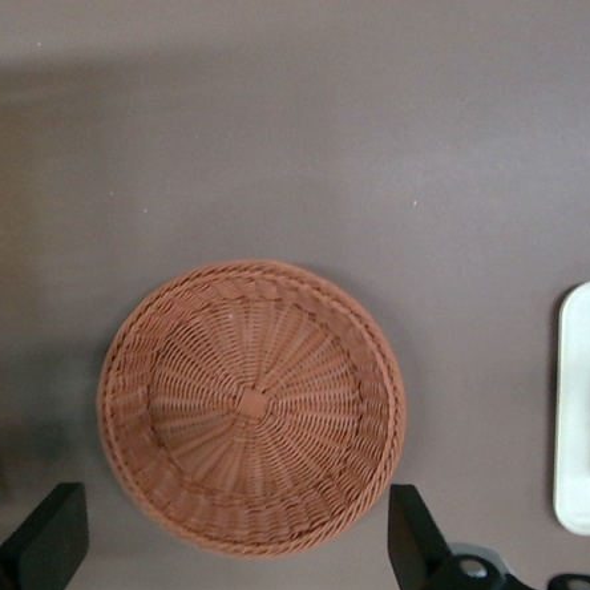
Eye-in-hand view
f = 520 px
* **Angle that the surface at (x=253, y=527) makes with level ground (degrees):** 49°
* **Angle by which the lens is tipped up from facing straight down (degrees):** 6°
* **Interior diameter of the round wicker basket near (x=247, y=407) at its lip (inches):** 10.7 inches
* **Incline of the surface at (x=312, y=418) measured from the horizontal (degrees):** 1°
